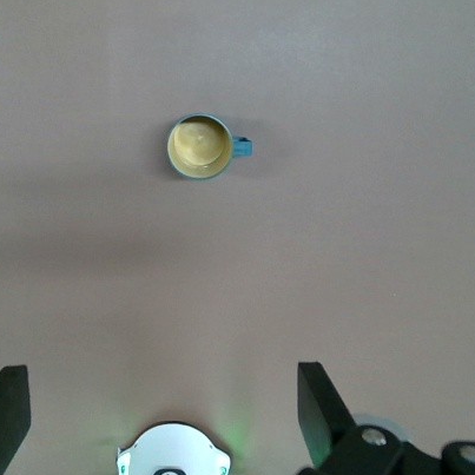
How far does the camera sit from the cup? Use centimeters. Round it. Just the number. 64
Can you estimate how wide the cup actually is? Use centimeters. Round it. Just the number. 9
